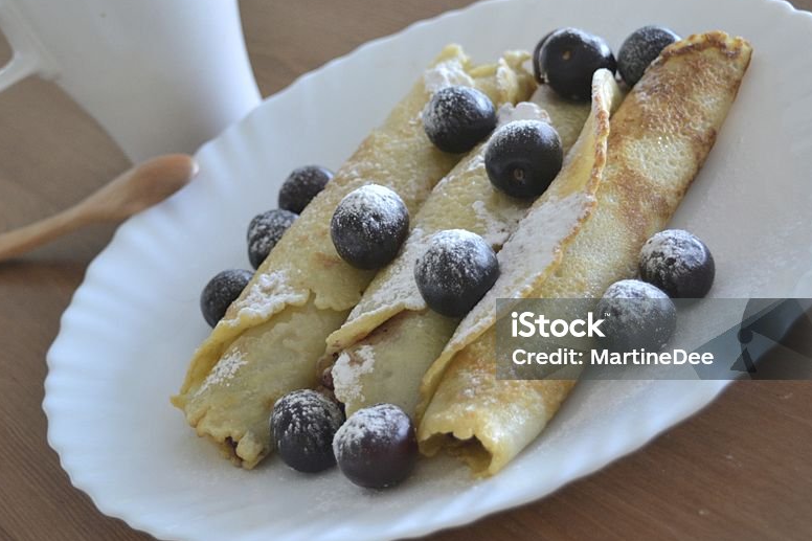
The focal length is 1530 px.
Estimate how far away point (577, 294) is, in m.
0.387
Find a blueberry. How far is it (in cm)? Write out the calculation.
Position in the image: (455, 271)
Endpoints: (433, 310), (477, 235)
Apparent span = sqrt((477 - 433)**2 + (310 - 235)**2) = 87 px
Real span ~ 2.2 cm
Distance from the camera = focal length * real span / apparent span = 1530 * 2.2 / 87 = 38.7 cm
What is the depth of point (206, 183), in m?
0.489
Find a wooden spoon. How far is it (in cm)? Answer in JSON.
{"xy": [82, 213], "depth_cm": 50.0}
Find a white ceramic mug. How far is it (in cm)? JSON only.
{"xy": [118, 10], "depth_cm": 48.3}
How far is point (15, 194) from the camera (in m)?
0.541
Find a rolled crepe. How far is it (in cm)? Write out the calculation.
Position in the image: (595, 250)
Endpoints: (456, 453), (734, 38)
Apparent span = sqrt((734 - 456)**2 + (453 - 38)**2) = 500 px
Real span ~ 13.1 cm
Distance from the camera = focal length * real span / apparent span = 1530 * 13.1 / 500 = 40.1 cm
